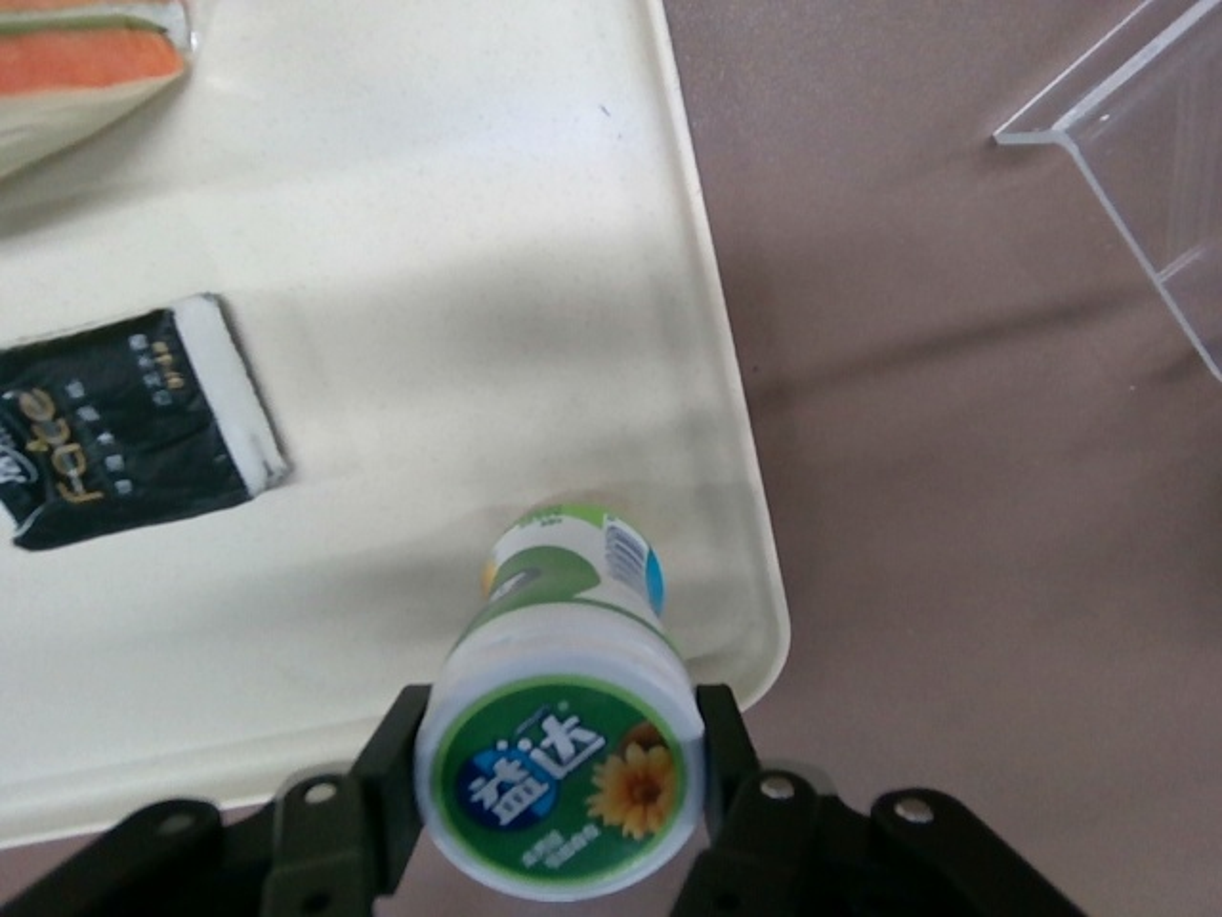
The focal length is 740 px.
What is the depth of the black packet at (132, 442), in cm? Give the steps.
True span ≈ 5.3 cm
Endpoints: (101, 328), (156, 525)
Span in the image = √((156 - 101)² + (525 - 328)²) = 205 px
Depth = focal length · true span / span in the image = 740 · 5.3 / 205 = 19.1 cm
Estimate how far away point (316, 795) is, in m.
0.103
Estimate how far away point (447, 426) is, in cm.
21.4
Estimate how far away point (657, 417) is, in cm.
21.0
